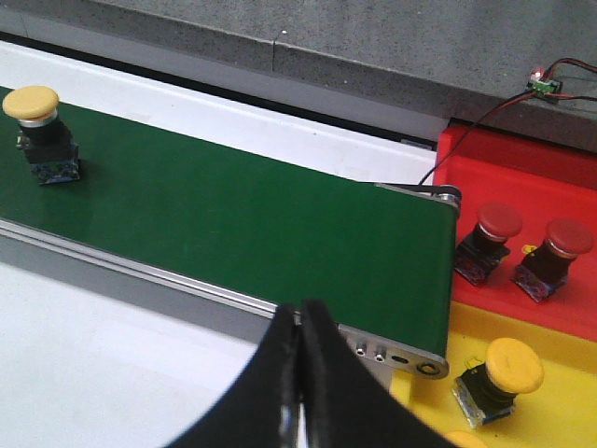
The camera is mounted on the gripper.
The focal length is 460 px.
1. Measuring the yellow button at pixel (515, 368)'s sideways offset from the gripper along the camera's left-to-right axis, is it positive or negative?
positive
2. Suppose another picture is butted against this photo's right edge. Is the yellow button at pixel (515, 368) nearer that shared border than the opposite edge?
yes
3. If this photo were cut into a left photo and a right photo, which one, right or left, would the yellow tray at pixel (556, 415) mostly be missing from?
left
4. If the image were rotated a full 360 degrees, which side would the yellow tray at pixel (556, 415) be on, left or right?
right
